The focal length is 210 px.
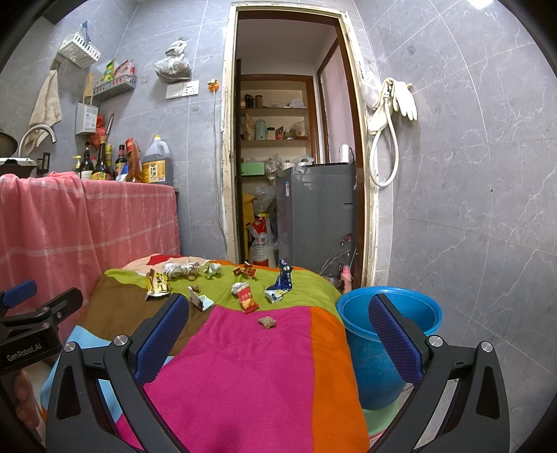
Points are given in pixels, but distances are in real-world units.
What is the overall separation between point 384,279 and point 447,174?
2.235 feet

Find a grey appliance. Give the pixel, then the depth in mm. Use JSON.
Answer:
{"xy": [317, 216], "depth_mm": 1365}

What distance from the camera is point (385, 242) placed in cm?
103.5

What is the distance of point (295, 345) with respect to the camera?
10.20 inches

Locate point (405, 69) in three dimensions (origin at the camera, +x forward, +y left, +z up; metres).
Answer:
(0.655, -0.615, 0.775)

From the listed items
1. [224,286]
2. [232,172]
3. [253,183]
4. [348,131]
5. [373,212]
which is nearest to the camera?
[224,286]

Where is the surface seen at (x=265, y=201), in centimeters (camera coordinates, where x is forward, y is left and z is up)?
(194.4, 9.8, 28.1)

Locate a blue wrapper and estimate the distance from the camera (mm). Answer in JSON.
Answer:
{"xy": [283, 279], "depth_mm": 473}

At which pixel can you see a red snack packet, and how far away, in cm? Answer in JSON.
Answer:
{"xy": [248, 300], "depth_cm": 35.5}

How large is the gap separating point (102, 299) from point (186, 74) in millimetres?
1017

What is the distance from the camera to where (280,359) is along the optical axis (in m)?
0.228

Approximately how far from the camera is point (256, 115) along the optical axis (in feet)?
6.911

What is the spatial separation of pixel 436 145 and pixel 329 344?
834 mm

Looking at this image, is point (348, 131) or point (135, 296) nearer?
point (135, 296)

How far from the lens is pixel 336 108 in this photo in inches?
64.29

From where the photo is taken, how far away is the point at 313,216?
136.1cm

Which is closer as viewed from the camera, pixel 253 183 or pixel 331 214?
pixel 331 214

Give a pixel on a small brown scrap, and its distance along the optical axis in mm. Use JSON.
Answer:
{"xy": [267, 321], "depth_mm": 304}

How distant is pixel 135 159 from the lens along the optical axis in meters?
0.704

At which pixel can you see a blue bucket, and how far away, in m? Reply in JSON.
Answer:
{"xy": [374, 361], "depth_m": 0.346}

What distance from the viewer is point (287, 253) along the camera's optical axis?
5.172ft

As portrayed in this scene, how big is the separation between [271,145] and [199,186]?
1.505 metres
